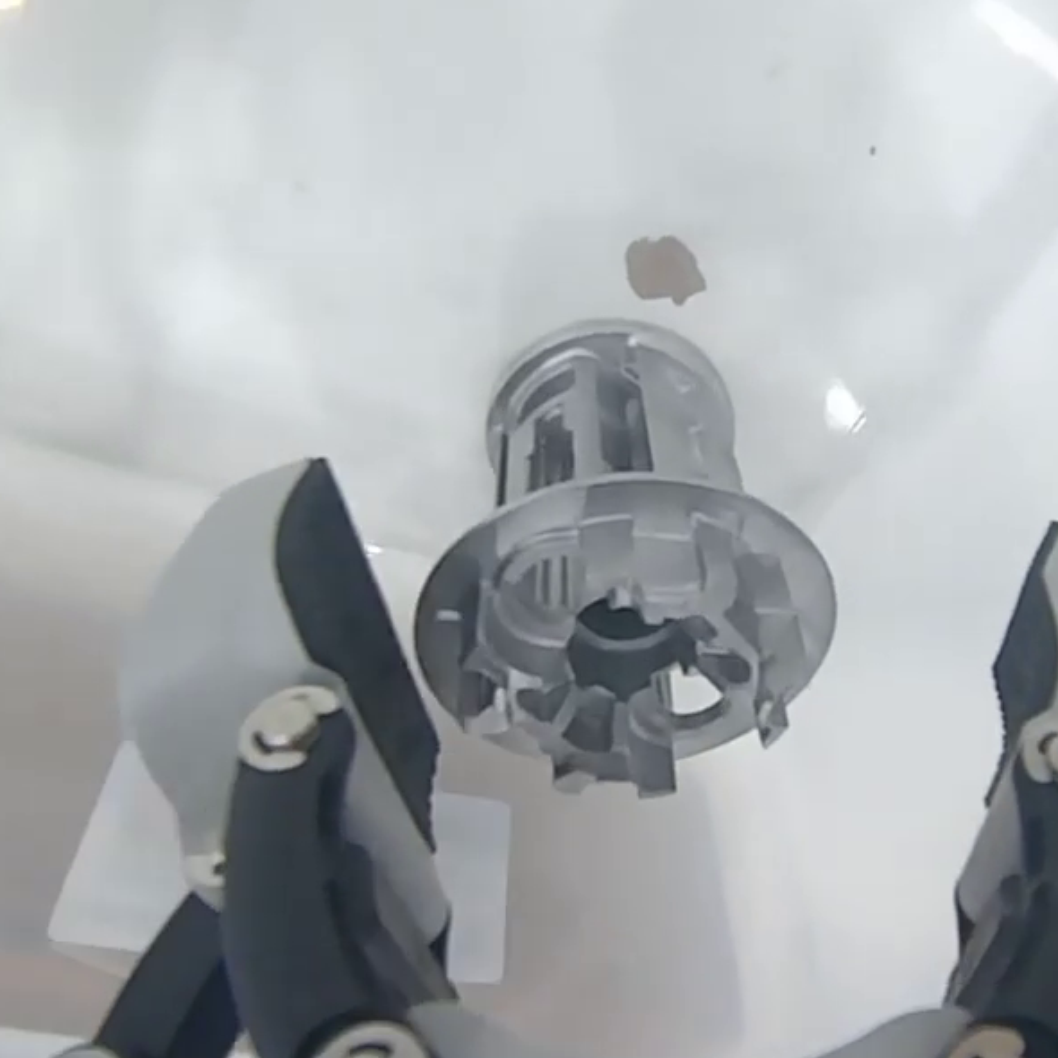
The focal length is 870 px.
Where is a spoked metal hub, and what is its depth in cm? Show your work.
Pixel: (630, 614)
Endpoints: (492, 514), (829, 636)
Apparent size = √((829 − 492)² + (636 − 514)²) = 358 px
Real size ≈ 5.2 cm
Distance from the camera = focal length × real size ÷ apparent size = 870 × 5.2 ÷ 358 = 12.6 cm
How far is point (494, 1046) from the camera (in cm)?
6.3
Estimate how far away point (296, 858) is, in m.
0.078
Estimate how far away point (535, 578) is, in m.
0.118
